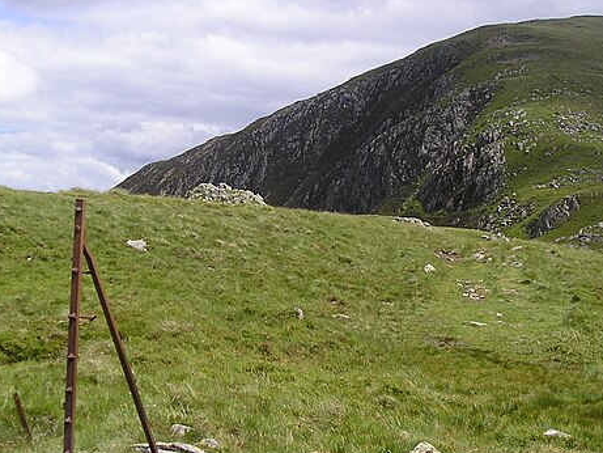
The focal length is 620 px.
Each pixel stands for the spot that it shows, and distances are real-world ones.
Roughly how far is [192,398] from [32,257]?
14730mm

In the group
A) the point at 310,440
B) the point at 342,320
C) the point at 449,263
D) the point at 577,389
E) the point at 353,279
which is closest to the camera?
the point at 310,440

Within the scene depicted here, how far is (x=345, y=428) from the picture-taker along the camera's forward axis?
14698mm

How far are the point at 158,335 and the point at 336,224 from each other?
20.0 metres

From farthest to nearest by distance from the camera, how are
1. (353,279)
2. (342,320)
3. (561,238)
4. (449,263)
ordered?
(561,238) → (449,263) → (353,279) → (342,320)

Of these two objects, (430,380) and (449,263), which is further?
(449,263)

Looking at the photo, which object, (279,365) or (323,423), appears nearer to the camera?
(323,423)

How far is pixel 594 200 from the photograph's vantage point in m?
78.1

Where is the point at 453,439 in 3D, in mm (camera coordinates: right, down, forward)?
(3722, 5216, 14887)

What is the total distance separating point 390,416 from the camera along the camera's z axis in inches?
631

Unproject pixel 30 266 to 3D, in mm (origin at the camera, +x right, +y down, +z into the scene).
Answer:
(-11237, 1701, 26343)

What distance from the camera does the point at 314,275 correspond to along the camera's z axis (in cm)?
3089

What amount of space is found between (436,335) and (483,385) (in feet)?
17.8

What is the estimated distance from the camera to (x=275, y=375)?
62.6 feet

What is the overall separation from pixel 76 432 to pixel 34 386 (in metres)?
3.85

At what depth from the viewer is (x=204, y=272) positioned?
28.7m

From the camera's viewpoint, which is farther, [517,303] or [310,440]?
[517,303]

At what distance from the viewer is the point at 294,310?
85.1 ft

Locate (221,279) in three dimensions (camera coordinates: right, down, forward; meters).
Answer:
(-3.59, 2.44, 28.32)

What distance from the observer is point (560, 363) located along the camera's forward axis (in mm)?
22501

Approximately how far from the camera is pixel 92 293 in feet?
80.6

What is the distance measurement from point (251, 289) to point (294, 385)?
10.1 meters

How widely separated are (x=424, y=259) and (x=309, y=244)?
7166mm
